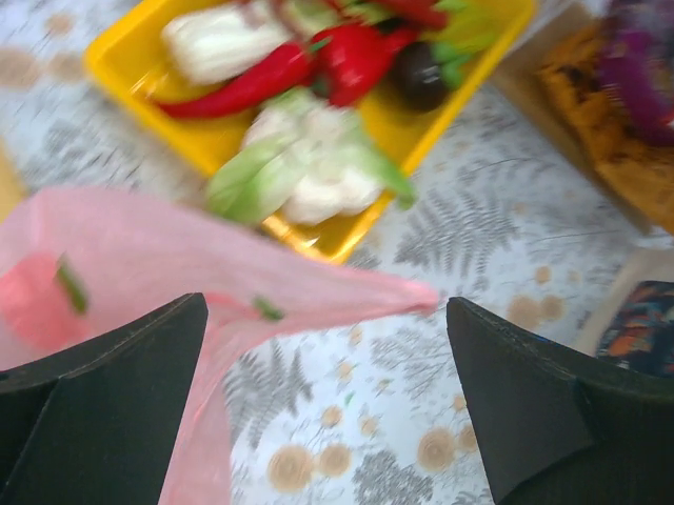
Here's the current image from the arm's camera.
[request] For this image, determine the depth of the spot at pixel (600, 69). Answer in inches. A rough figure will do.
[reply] I'd estimate 17 in.
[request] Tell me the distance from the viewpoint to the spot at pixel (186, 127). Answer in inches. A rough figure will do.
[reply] That's 14 in.
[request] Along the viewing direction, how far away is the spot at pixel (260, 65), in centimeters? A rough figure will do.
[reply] Roughly 33 cm from the viewpoint.
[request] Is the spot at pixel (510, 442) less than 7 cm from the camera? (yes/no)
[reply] no
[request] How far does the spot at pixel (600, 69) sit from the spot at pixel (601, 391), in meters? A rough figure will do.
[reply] About 0.50 m.
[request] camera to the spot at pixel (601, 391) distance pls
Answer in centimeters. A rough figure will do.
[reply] Approximately 7 cm.
